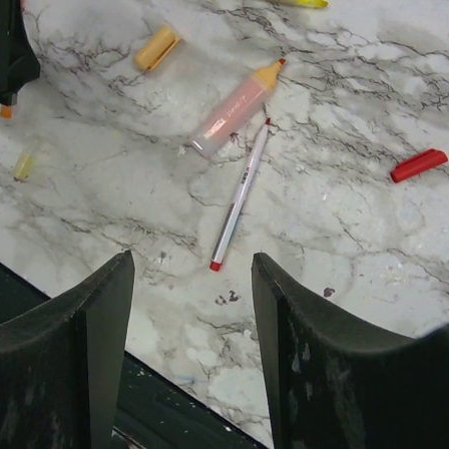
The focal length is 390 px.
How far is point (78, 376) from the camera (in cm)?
8.7
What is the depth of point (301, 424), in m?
0.07
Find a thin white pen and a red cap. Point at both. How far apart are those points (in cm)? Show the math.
Thin white pen: at (247, 178), depth ~ 32.6 cm
Red cap: at (429, 158), depth ~ 30.8 cm
Offset in the image plane ~ 14.3 cm
Depth offset = 32.6 - 30.8 = 1.8 cm
Total distance = sqrt(offset in the image plane**2 + depth offset**2) = sqrt(14.3**2 + 1.8**2) = 14.4 cm
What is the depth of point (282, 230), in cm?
33.1
